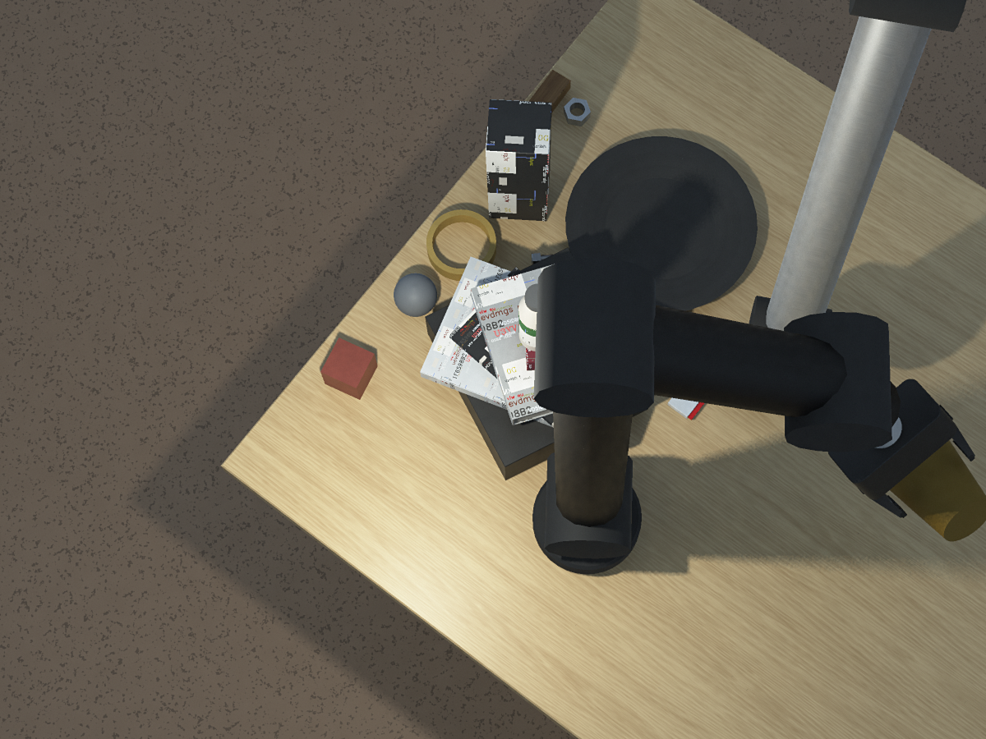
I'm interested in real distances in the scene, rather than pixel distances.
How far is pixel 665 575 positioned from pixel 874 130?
2.280 ft

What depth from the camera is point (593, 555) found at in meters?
2.094

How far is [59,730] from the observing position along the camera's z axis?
9.482 feet

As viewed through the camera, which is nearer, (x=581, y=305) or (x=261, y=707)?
(x=581, y=305)

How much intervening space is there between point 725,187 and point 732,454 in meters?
0.364

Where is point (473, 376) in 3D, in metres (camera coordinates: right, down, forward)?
(-0.024, 0.009, 2.140)

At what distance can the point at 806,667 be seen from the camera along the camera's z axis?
210.9cm

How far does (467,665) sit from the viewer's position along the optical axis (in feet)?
9.550

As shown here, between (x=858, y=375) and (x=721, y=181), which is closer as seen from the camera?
(x=858, y=375)

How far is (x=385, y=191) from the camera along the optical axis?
318.4cm

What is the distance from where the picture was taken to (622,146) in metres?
2.308

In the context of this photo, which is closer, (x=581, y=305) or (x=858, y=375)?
(x=581, y=305)

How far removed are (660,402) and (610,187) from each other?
304 millimetres

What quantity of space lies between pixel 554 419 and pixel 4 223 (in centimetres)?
179.0

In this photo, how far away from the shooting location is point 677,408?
220.4cm

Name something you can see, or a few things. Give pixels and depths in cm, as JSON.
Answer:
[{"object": "ball", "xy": [415, 295], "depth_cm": 221.0}, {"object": "cube", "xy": [349, 369], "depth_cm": 218.5}]

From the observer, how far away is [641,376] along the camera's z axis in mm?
1457

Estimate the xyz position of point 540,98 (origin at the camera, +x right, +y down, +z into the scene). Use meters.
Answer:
(0.064, -0.367, 2.328)
